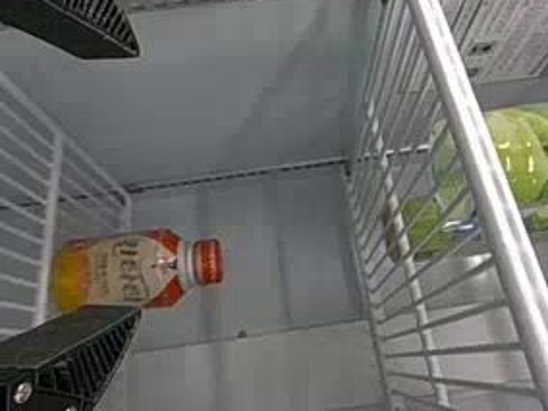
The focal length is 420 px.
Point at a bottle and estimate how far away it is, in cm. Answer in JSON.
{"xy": [136, 269], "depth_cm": 31.8}
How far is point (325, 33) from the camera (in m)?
0.319
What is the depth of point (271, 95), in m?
0.380
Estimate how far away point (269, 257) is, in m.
0.514
